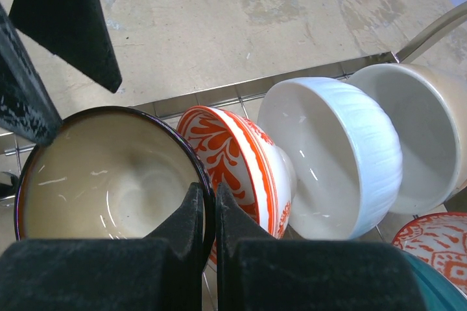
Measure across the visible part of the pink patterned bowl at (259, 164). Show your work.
True size: about 9.2 cm
Edges: (183, 115), (291, 201)
Apparent size = sqrt((291 - 183)^2 + (201 - 115)^2) = 138 px
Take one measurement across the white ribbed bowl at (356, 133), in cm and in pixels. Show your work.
True size: about 10.5 cm
Edges: (312, 78), (360, 235)
Apparent size = sqrt((360 - 312)^2 + (235 - 78)^2) = 164 px
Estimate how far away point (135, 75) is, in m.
0.306
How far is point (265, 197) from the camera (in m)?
0.150
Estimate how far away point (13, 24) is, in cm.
17.3
